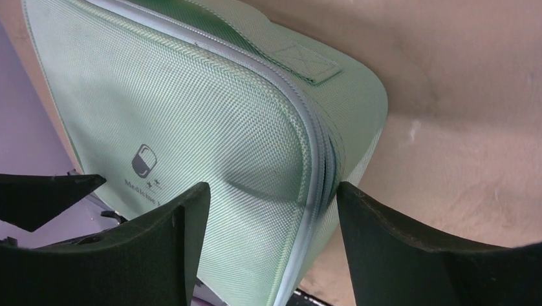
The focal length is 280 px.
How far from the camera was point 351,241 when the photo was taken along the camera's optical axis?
0.392 ft

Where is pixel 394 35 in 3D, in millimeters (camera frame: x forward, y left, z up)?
(162, -72, 68)

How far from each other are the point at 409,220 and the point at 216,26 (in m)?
0.121

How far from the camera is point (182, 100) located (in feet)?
0.474

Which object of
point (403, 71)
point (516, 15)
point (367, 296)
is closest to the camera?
point (367, 296)

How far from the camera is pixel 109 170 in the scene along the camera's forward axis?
0.249 m

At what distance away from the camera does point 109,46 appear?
16.1 cm

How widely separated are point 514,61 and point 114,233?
189mm

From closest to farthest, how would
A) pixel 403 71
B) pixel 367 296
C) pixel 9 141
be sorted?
pixel 367 296
pixel 403 71
pixel 9 141

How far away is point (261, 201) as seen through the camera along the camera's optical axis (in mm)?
144

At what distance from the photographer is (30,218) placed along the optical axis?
25.3cm

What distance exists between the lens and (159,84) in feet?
0.489

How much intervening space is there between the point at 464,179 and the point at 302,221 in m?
0.116

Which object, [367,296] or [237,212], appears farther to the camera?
[237,212]

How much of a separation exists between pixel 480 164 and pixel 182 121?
0.176 meters

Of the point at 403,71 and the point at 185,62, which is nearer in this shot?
the point at 185,62

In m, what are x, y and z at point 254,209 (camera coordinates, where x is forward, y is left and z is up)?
(0.150, 0.009, -0.030)

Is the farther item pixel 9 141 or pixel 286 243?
pixel 9 141

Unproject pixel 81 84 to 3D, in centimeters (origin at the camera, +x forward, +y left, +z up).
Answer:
(20.6, 13.9, 5.0)

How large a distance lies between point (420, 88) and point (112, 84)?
0.622ft

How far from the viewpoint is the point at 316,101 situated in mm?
127

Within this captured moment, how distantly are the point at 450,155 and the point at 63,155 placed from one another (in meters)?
0.741

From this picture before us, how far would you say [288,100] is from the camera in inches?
4.46
